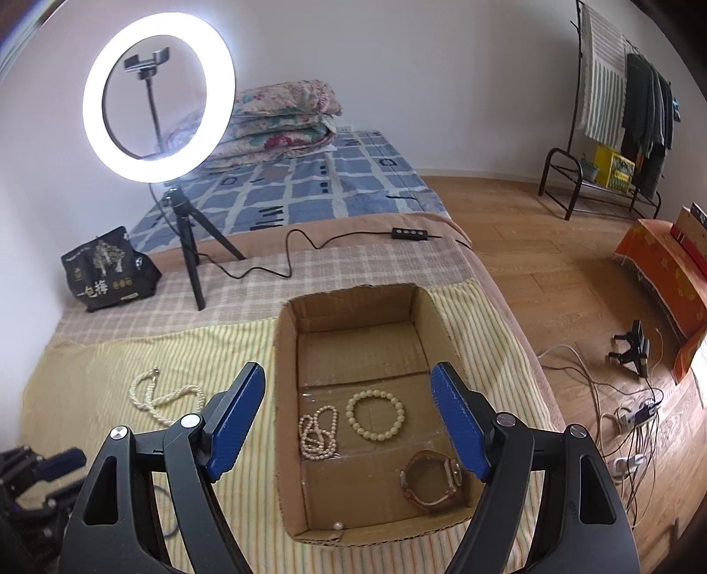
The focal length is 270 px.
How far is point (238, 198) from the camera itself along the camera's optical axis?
2.408 ft

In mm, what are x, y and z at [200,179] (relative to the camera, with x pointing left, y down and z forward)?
(622, -484, 952)

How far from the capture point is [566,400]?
523 millimetres

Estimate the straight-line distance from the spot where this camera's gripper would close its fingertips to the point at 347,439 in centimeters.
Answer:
16.4

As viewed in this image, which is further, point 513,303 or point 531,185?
point 531,185

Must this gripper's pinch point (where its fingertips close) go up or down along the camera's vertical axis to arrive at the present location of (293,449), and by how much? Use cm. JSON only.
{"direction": "down", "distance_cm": 11.2}

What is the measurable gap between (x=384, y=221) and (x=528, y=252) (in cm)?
82.8

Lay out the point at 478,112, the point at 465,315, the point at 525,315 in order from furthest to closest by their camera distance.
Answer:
the point at 478,112 → the point at 525,315 → the point at 465,315

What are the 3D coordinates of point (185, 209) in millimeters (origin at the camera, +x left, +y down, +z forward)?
(255, -131, 357)

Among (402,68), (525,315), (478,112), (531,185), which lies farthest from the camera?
(531,185)

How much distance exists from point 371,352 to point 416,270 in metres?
0.176

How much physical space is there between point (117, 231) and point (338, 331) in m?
0.437

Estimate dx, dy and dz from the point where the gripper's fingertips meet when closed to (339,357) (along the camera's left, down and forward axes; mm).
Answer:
(11, 40, 188)

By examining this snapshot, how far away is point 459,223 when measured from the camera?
1158mm

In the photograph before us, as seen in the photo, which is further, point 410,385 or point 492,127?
point 492,127

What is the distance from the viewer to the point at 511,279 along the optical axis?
87.1 cm

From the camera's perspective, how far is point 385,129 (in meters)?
1.355

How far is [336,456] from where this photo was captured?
23.6 centimetres

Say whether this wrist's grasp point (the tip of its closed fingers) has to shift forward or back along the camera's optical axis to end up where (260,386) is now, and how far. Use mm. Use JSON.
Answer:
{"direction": "back", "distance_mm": 23}

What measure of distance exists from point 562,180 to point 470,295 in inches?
78.73

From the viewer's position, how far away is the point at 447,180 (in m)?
1.512

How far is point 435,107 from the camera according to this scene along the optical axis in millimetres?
1248

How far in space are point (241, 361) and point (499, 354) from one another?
33.2 cm

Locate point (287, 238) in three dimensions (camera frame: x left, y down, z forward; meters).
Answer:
(0.120, -0.110, 0.522)

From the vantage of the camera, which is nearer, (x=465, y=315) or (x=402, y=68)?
(x=465, y=315)

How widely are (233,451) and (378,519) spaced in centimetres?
20.5

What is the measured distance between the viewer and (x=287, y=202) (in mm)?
691
